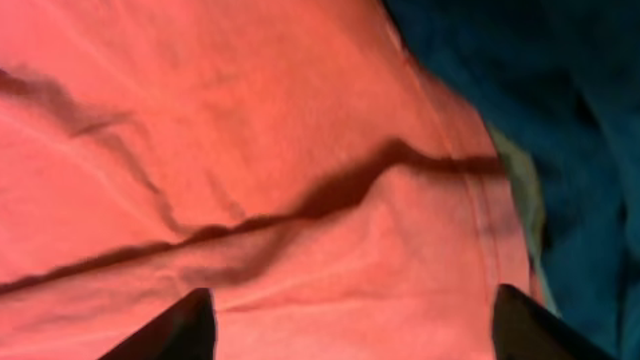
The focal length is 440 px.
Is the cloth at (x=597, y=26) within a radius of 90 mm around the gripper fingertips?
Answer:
No
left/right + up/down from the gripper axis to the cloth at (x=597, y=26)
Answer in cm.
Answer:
right by 8.5, up by 5.2
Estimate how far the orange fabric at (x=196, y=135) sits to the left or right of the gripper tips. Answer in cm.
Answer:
left by 7.4
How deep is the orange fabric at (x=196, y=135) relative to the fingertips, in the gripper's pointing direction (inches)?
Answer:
4.8
